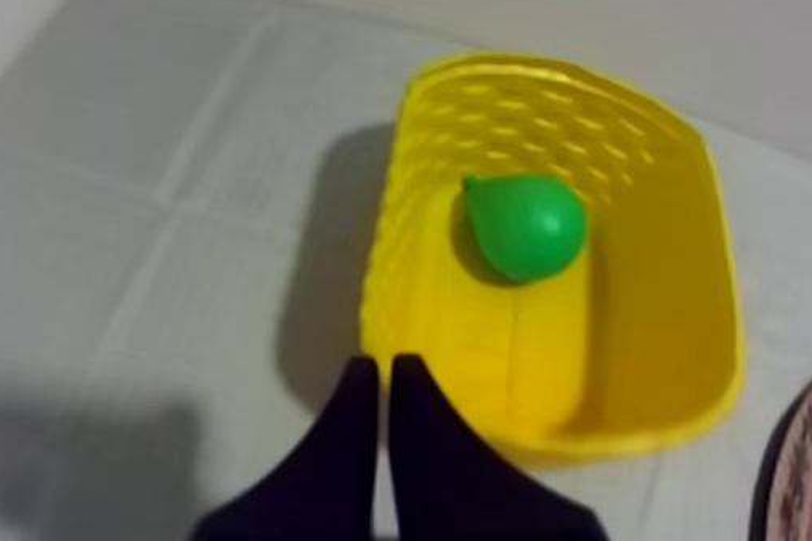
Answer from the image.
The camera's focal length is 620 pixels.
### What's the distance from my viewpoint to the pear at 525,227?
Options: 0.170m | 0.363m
0.363m

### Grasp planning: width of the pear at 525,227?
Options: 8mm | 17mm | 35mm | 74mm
74mm

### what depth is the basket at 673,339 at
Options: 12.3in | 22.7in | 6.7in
12.3in

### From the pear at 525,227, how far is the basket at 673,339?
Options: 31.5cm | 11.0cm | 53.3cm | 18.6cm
11.0cm

